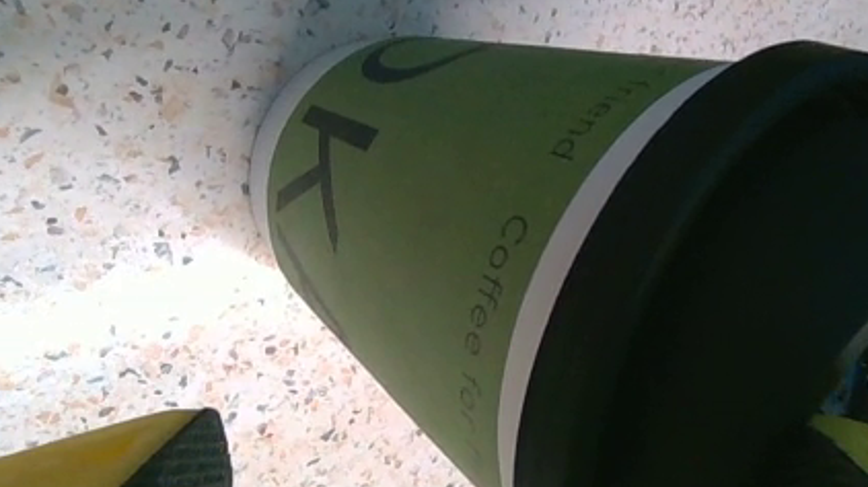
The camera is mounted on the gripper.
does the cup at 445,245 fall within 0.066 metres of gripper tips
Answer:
Yes.
